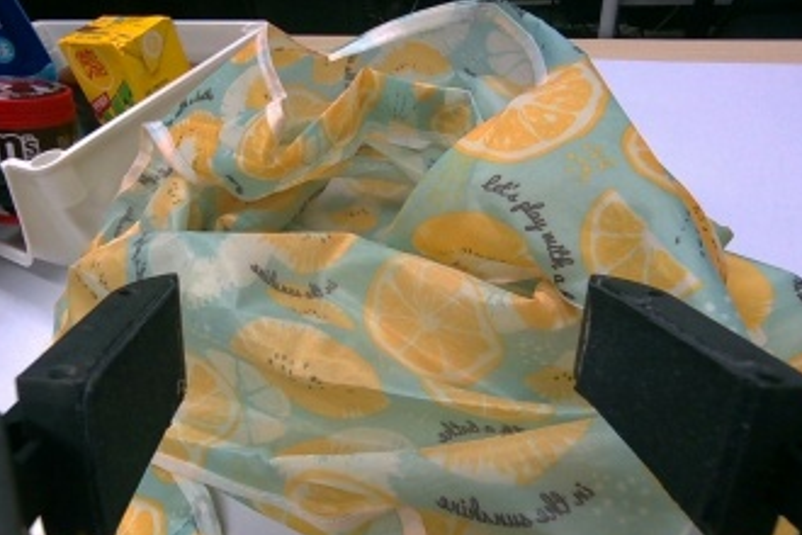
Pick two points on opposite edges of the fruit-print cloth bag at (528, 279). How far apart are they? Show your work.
Physical size: about 26.2 cm
Edge pixels: (68, 277), (799, 281)
Apparent size = sqrt((799 - 68)^2 + (281 - 277)^2) = 731 px
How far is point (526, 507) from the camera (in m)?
0.12
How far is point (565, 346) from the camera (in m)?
0.14
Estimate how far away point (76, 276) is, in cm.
20.2
